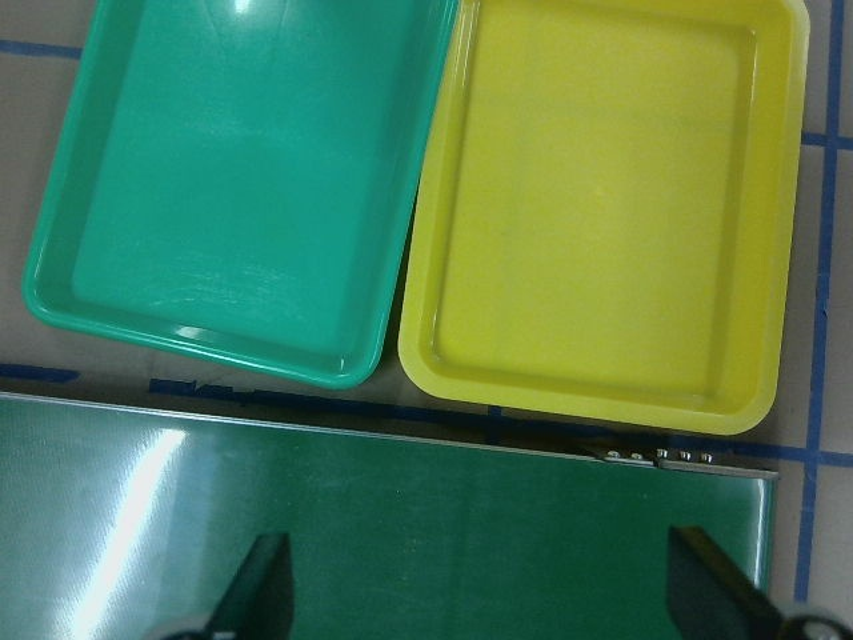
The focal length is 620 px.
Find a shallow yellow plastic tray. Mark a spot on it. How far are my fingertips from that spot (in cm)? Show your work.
Where the fingertips would meet: at (474, 543), depth: about 16.0 cm
Shallow yellow plastic tray: at (605, 214), depth: about 45.5 cm
Forward = object depth - fingertip depth = 45.5 - 16.0 = 29.5 cm
Right of the fingertips: about 11.8 cm
Down from the fingertips: about -13.5 cm
Distance = sqrt(forward^2 + right^2 + down^2) = sqrt(29.5^2 + 11.8^2 + (-13.5)^2) = 34.5 cm
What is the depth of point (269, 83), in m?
0.452
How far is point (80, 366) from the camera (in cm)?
44.1
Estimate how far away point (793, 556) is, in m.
0.446
